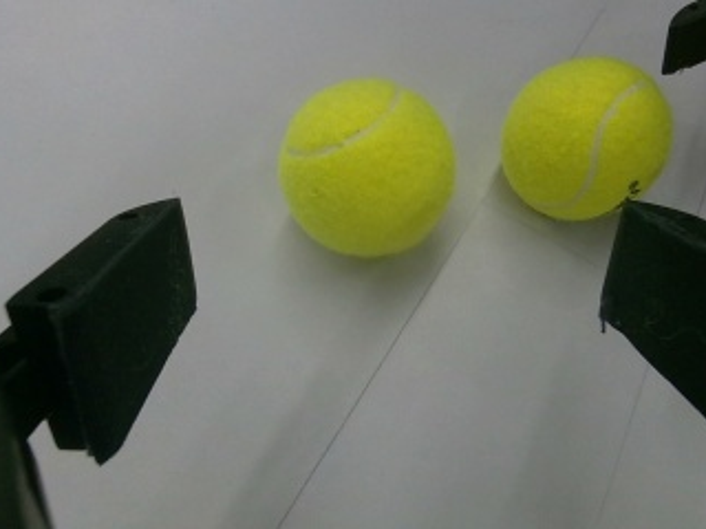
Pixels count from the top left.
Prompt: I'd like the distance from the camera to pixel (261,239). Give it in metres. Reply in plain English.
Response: Pixel (261,239) is at a depth of 0.206 m.

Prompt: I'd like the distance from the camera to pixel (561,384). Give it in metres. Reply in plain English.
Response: Pixel (561,384) is at a depth of 0.185 m.

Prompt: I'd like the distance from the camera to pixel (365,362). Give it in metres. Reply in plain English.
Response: Pixel (365,362) is at a depth of 0.183 m.

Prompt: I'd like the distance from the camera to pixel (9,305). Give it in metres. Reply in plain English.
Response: Pixel (9,305) is at a depth of 0.063 m.

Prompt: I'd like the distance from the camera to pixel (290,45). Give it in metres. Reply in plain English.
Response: Pixel (290,45) is at a depth of 0.266 m.

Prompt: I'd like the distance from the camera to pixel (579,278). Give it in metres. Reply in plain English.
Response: Pixel (579,278) is at a depth of 0.208 m.

